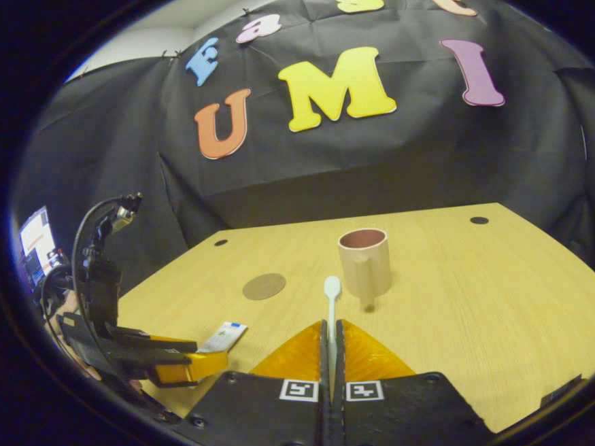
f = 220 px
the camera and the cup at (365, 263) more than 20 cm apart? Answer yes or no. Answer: Yes.
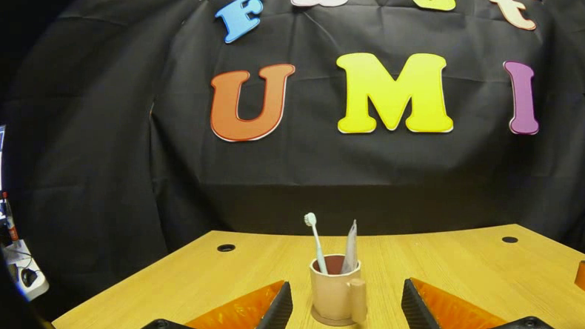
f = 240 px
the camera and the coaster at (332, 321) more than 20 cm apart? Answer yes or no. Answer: Yes.
